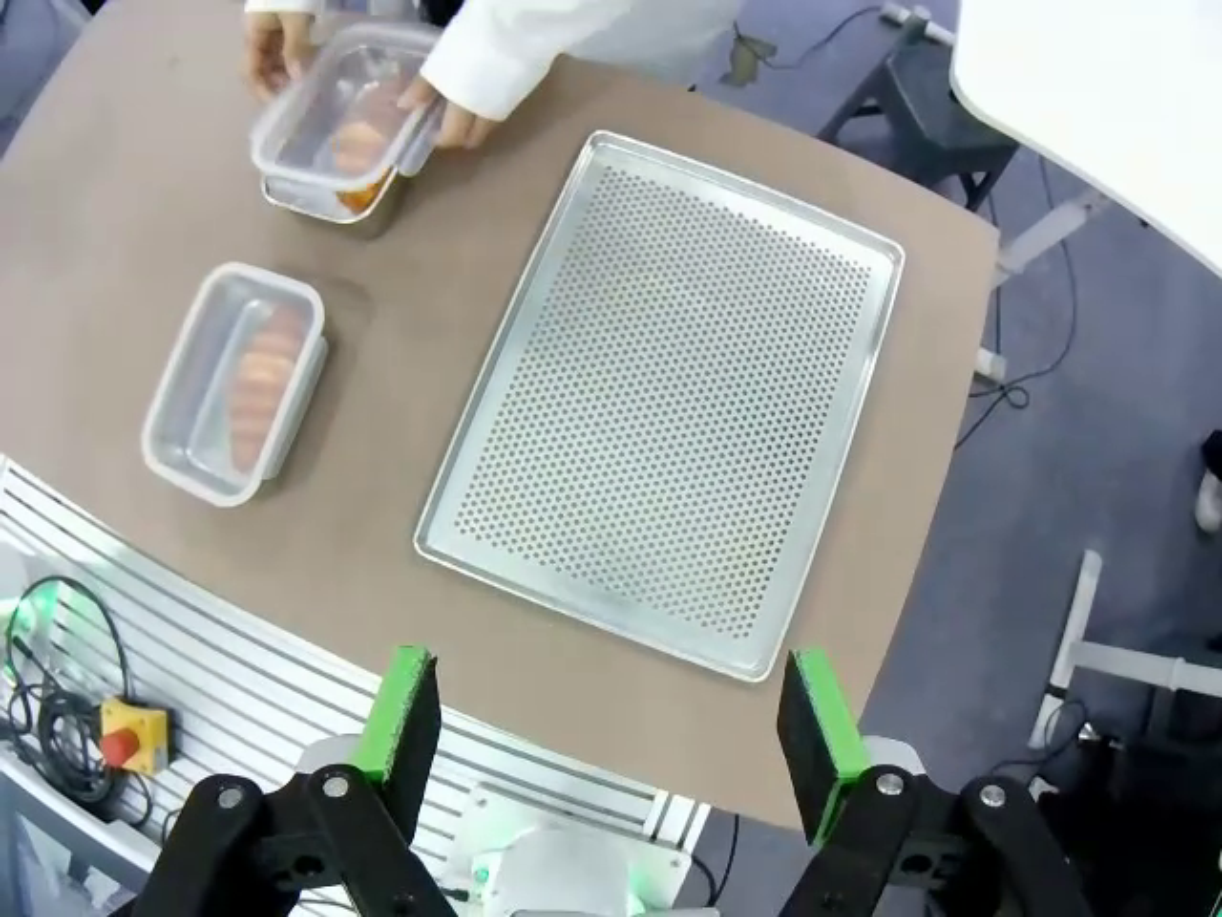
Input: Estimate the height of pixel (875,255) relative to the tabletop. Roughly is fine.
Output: It's 0 inches up.
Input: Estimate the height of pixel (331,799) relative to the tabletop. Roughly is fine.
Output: Its height is 18 inches.
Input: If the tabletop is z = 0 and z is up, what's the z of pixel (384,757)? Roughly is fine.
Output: It's 18 inches up.
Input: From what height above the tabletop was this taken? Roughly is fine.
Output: The camera is at 22 inches.
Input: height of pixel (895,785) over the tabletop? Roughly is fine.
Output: Its height is 18 inches.
